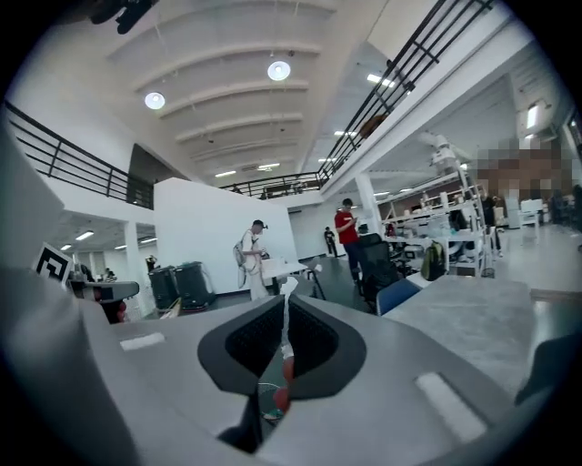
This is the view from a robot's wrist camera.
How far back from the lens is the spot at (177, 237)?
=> 3.08 m.
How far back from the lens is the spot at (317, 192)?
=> 5.10 m.
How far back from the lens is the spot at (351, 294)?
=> 2.21 m.
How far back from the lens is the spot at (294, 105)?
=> 4.18 m.
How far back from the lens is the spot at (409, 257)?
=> 2.03 m.
